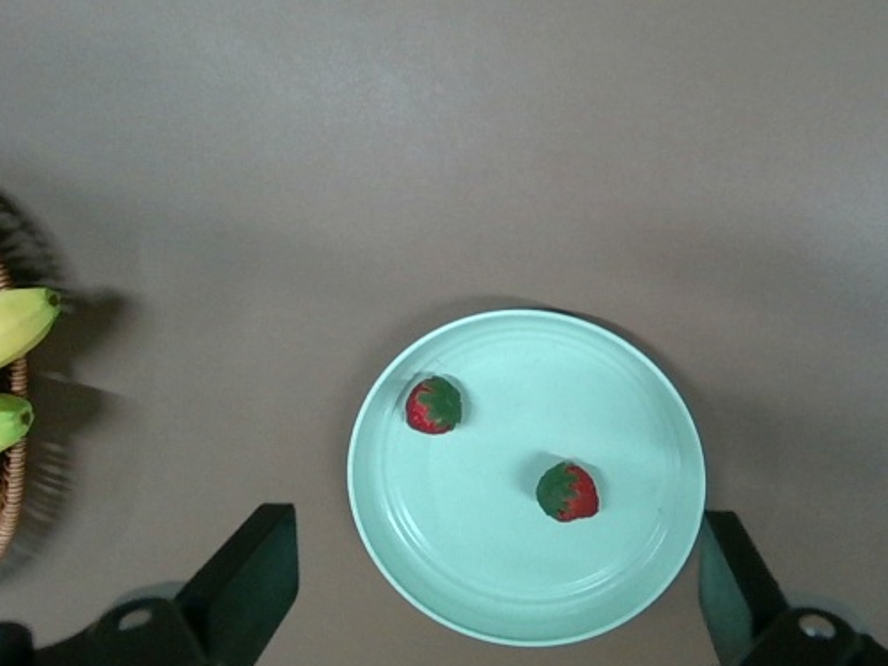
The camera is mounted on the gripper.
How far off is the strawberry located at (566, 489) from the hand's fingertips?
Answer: 8.4 inches
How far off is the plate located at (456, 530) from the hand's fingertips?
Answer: 10.2 inches
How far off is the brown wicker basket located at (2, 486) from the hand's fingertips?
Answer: 15.1 inches
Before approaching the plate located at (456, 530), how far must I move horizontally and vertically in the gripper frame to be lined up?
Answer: left by 1.6 inches and down by 4.0 inches
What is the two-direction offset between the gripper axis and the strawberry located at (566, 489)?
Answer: right by 0.9 inches and down by 2.5 inches
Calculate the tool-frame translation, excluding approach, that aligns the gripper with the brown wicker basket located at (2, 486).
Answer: left by 11.9 inches and down by 2.8 inches
